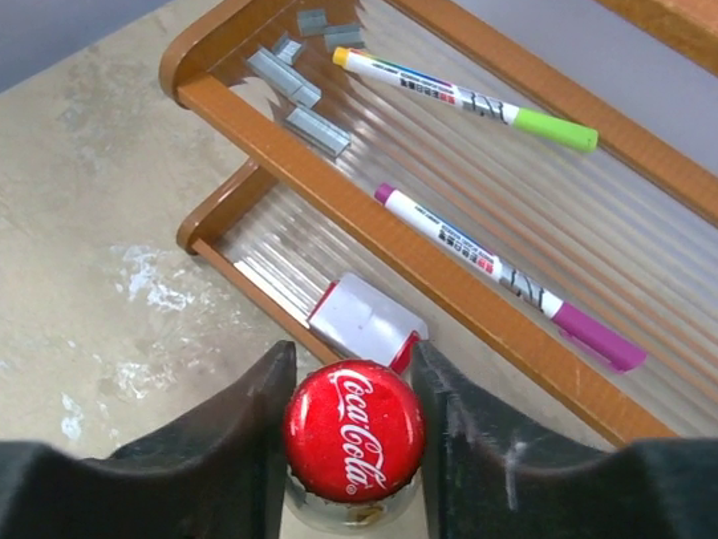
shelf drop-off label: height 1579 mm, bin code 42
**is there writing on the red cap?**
yes, there is

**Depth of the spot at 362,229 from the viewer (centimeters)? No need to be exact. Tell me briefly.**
It's 25 centimeters away.

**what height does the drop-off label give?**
the label gives a height of 1579 mm.

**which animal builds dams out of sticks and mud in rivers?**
beavers build dams out of sticks and mud.

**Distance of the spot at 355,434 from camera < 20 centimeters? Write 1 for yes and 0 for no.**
1

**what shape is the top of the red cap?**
round, like a circle

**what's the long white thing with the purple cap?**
it's a marker pen.

